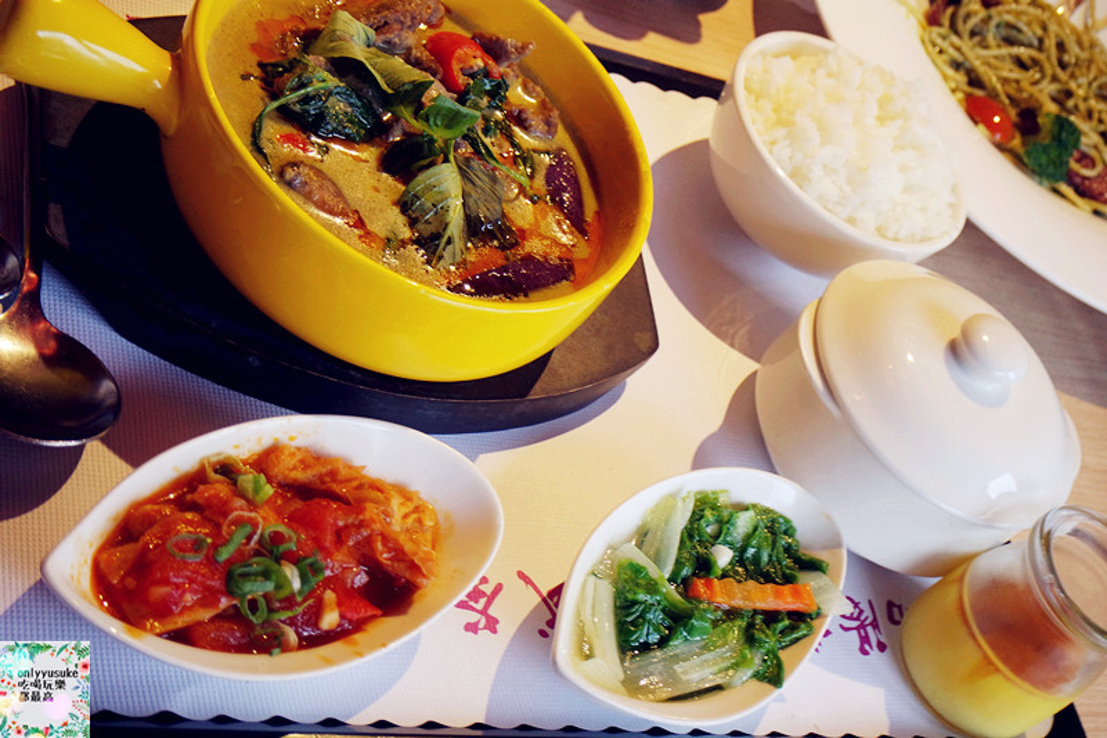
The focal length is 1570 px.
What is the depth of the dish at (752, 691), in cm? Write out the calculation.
Endpoints: (563, 586), (843, 586)
Physical span: about 9.1 cm
Apparent span = 843 - 563 = 280 px
Distance from the camera = focal length * physical span / apparent span = 1570 * 9.1 / 280 = 51.0 cm
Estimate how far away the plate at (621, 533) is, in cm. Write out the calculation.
Endpoints: (563, 586), (843, 586)
Physical span: about 9.1 cm
Apparent span = 843 - 563 = 280 px
Distance from the camera = focal length * physical span / apparent span = 1570 * 9.1 / 280 = 51.0 cm
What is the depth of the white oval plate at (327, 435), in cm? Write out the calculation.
Endpoints: (63, 600), (496, 492)
Physical span: about 12.6 cm
Apparent span = sqrt((496 - 63)^2 + (600 - 492)^2) = 446 px
Distance from the camera = focal length * physical span / apparent span = 1570 * 12.6 / 446 = 44.4 cm
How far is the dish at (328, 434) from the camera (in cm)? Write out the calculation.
Endpoints: (60, 597), (495, 488)
Physical span: about 12.7 cm
Apparent span = sqrt((495 - 60)^2 + (597 - 488)^2) = 448 px
Distance from the camera = focal length * physical span / apparent span = 1570 * 12.7 / 448 = 44.5 cm
